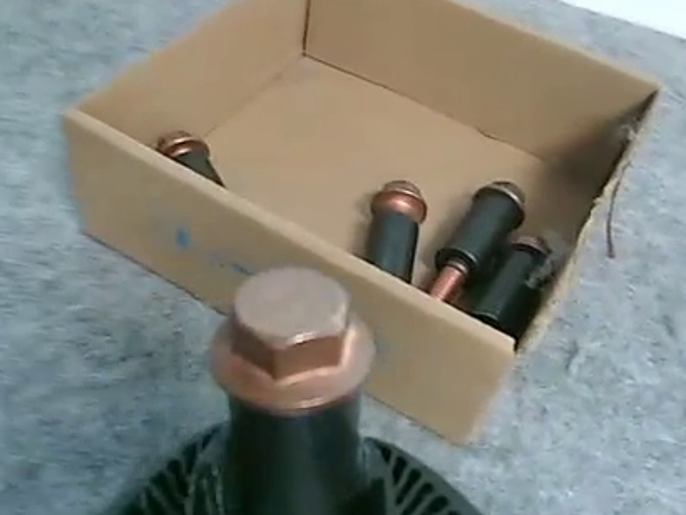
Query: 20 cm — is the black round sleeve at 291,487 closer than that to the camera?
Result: yep
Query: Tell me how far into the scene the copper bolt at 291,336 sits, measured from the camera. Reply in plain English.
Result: From the look of it, the copper bolt at 291,336 is 8.9 cm from the camera.
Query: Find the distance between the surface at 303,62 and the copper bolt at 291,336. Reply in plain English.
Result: The copper bolt at 291,336 lies at a distance from the surface at 303,62 of about 27.8 cm.
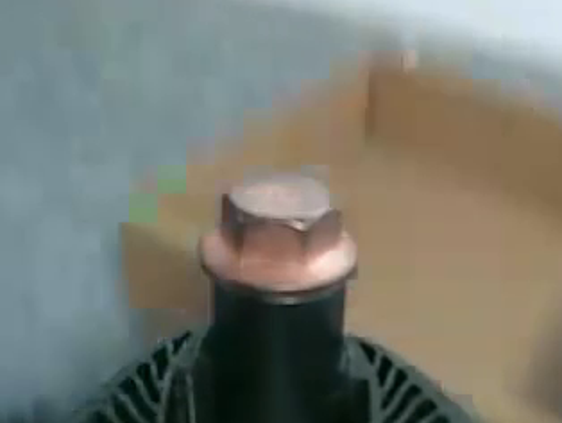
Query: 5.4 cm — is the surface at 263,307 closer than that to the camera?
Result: nope
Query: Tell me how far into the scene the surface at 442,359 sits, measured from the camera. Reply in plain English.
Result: From the look of it, the surface at 442,359 is 25.4 cm from the camera.
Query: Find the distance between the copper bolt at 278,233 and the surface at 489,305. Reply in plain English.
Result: The surface at 489,305 lies at a distance from the copper bolt at 278,233 of about 19.0 cm.
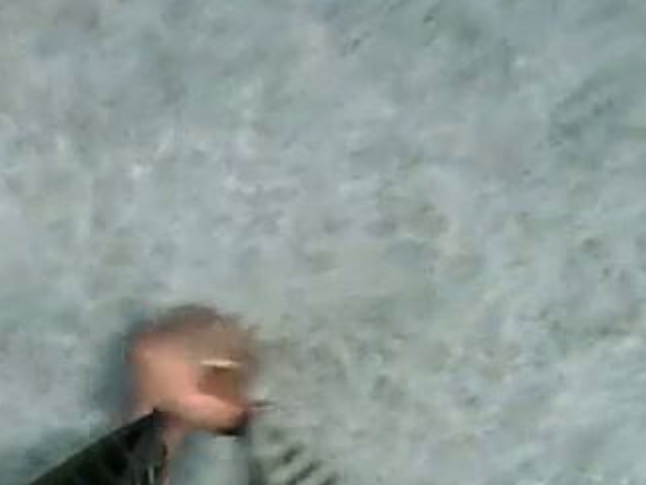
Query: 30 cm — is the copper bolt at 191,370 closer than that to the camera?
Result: yep
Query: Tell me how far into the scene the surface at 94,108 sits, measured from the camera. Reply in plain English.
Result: From the look of it, the surface at 94,108 is 11.1 cm from the camera.
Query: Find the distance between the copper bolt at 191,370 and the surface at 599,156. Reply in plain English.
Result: The surface at 599,156 lies at a distance from the copper bolt at 191,370 of about 6.7 cm.
